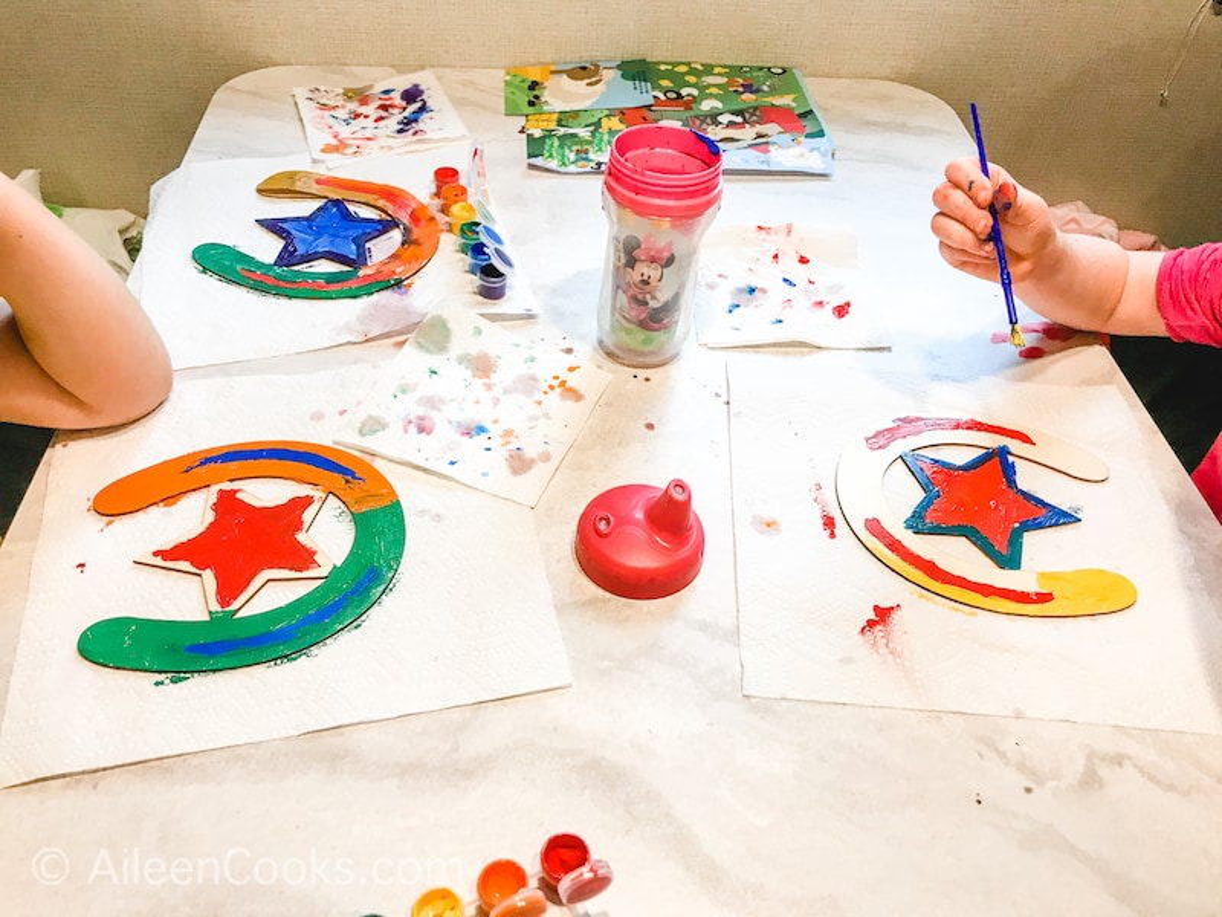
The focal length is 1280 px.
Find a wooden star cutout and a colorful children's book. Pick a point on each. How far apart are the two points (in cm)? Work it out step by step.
Wooden star cutout: pixel (246, 546), depth ≈ 66.8 cm
Colorful children's book: pixel (706, 107), depth ≈ 103.1 cm
Gap in the image plane ≈ 42.3 cm
Depth gap = 103.1 − 66.8 = 36.3 cm
Total distance = √(gap in the image plane² + depth gap²) = √(42.3² + 36.3²) = 55.7 cm
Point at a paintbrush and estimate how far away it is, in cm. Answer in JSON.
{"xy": [996, 240], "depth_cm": 77.2}
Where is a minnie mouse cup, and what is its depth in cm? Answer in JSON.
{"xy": [654, 240], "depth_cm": 74.5}
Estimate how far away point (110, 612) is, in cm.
63.8
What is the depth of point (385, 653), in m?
0.634
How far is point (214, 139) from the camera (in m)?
0.962
